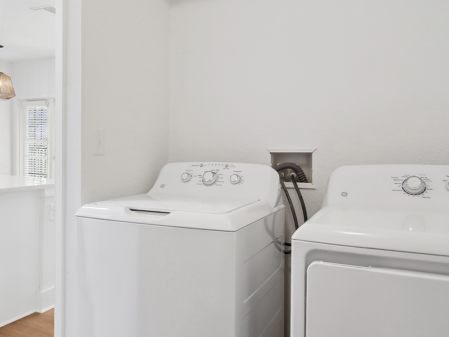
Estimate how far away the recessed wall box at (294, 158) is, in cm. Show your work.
Edge pixels: (268, 148), (316, 148)
Real size: about 23.3 cm
Size in the image = 316 - 268 = 48 px
Focal length: about 400 px
Depth = focal length * real size / size in the image = 400 * 23.3 / 48 = 194.2 cm
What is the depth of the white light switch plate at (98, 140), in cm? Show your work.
Edge pixels: (98, 129), (98, 155)
Real size: about 11.1 cm
Size in the image = 155 - 129 = 26 px
Depth = focal length * real size / size in the image = 400 * 11.1 / 26 = 170.8 cm
